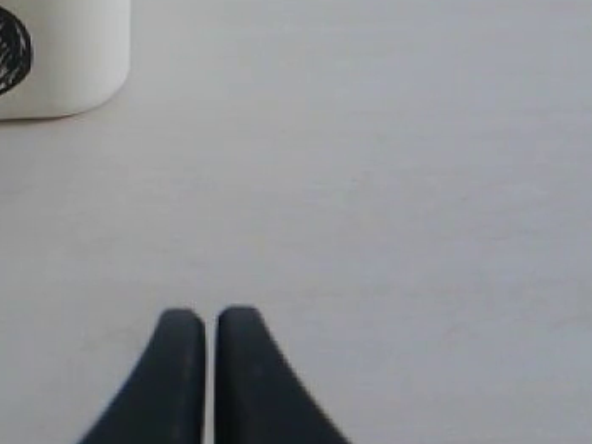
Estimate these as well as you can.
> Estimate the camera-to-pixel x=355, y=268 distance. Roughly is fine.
15 in
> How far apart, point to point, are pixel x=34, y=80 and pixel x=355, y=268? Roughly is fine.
8 in
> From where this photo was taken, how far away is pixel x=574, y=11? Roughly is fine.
24 in
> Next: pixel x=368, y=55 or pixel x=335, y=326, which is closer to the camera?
Pixel x=335, y=326
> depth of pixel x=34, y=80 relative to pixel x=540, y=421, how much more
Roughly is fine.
4 in
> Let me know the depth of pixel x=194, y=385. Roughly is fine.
4 in
